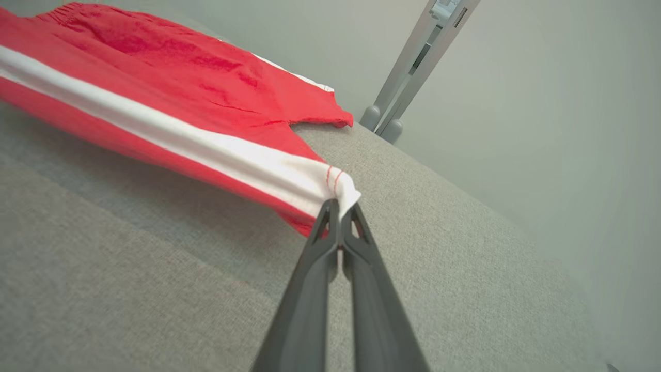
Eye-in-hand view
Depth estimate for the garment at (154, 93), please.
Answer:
8.0 inches
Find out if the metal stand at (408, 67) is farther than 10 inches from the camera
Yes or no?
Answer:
yes
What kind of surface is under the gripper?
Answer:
A grey, fabric-like surface
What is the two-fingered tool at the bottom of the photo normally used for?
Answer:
It is a gripper, used for grasping and moving objects.
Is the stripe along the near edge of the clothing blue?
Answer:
No, the stripe along its near edge is white.
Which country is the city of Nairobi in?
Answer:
Nairobi is in Kenya.
